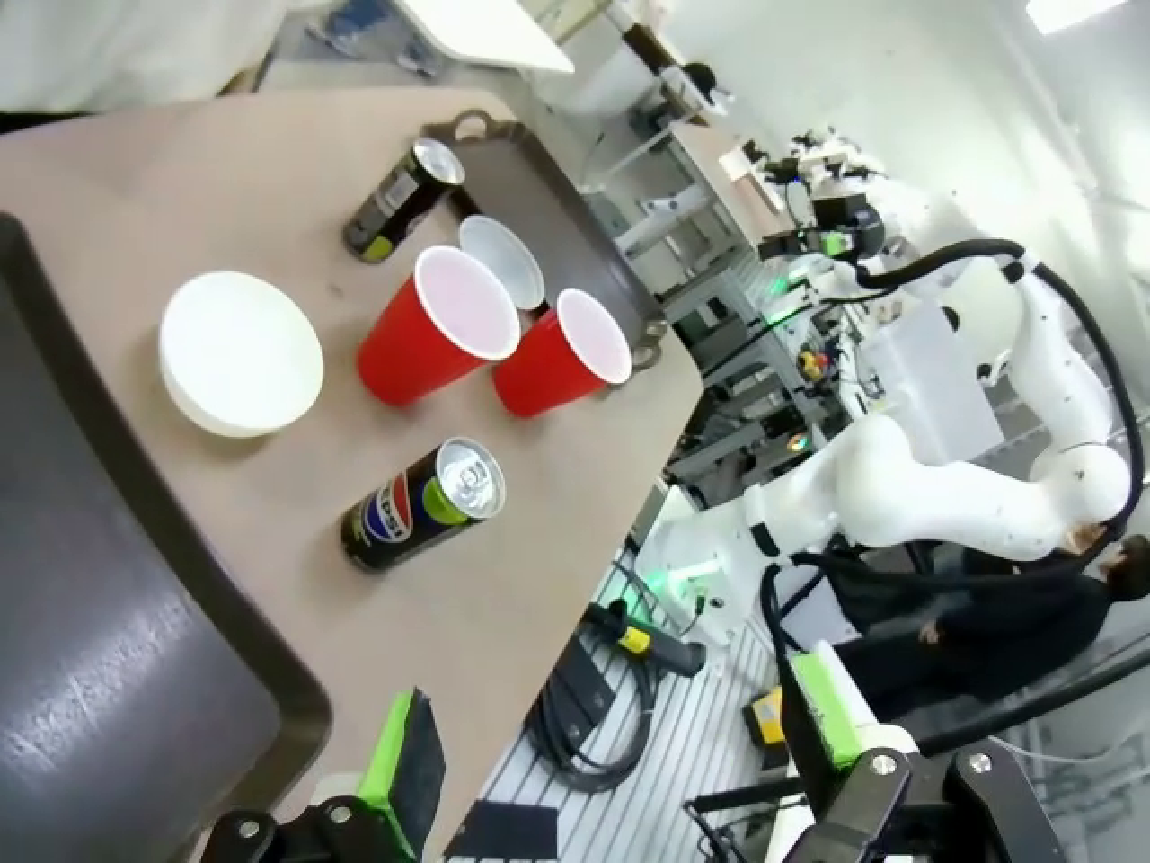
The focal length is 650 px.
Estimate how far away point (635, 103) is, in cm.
443.5
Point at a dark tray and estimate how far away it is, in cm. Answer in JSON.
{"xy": [157, 709], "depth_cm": 27.3}
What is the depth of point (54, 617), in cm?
24.9
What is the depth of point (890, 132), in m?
4.00
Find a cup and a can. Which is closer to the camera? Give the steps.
Cup: pixel (450, 324), depth ≈ 46.9 cm
Can: pixel (453, 489), depth ≈ 35.8 cm
Comparison: 35.8 < 46.9
Answer: can
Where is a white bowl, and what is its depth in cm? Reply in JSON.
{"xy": [241, 355], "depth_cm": 36.8}
